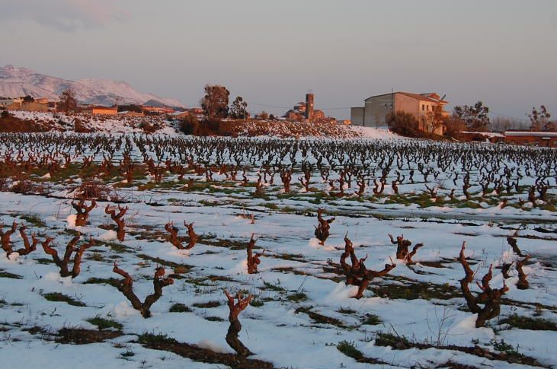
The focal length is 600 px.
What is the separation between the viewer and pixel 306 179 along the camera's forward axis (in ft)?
85.1

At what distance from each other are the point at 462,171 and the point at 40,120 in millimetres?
55265

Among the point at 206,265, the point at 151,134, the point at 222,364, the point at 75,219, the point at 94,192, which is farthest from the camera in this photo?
the point at 151,134

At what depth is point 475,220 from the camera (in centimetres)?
1954

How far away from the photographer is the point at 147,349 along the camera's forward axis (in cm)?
677

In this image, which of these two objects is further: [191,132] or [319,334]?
[191,132]

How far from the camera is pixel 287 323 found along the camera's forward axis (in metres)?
8.18

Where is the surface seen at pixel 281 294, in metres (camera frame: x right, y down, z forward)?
(0.04, 1.76, 9.58)

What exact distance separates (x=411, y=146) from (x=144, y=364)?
54.4 metres

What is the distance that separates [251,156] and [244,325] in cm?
3631

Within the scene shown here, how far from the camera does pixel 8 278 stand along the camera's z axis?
966cm

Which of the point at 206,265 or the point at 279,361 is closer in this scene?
the point at 279,361

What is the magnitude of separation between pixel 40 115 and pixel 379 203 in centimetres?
6638

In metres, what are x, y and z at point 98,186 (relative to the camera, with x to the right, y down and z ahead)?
(-6.96, 0.06, 22.77)

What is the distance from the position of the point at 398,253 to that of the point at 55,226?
331 inches

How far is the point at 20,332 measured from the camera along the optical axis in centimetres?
707

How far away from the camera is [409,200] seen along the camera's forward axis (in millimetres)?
23876

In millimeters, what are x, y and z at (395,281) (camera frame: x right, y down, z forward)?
(2044, 1698, 10681)

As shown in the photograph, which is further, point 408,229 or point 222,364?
point 408,229

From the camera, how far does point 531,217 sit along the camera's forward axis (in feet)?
68.1

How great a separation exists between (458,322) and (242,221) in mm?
9239

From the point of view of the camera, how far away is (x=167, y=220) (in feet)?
53.6

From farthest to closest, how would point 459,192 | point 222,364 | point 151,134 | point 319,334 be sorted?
point 151,134 → point 459,192 → point 319,334 → point 222,364
